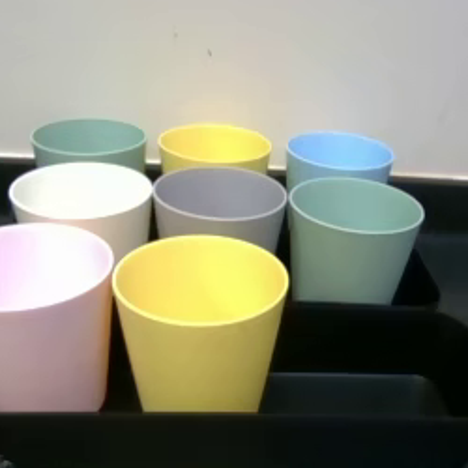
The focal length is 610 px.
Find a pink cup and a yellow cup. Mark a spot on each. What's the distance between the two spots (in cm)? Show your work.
Pink cup: at (19, 276), depth ≈ 28.5 cm
Yellow cup: at (199, 281), depth ≈ 29.4 cm
Offset in the image plane ≈ 8.4 cm
Depth offset = 29.4 - 28.5 = 0.9 cm
Total distance = √(offset in the image plane² + depth offset²) = √(8.4² + 0.9²) = 8.4 cm
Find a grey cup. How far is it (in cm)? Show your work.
Location: (216, 201)
Opposite edges: (153, 196), (283, 214)
Size in pixels = √((283 - 153)² + (214 - 196)²) = 131 px
Physical size ≈ 7.6 cm
Depth = focal length · physical size / size in pixels = 610 · 7.6 / 131 = 35.4 cm
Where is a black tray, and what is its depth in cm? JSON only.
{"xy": [386, 394], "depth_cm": 33.6}
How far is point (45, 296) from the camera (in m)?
0.292
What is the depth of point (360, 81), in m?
0.453
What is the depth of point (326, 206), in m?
0.368
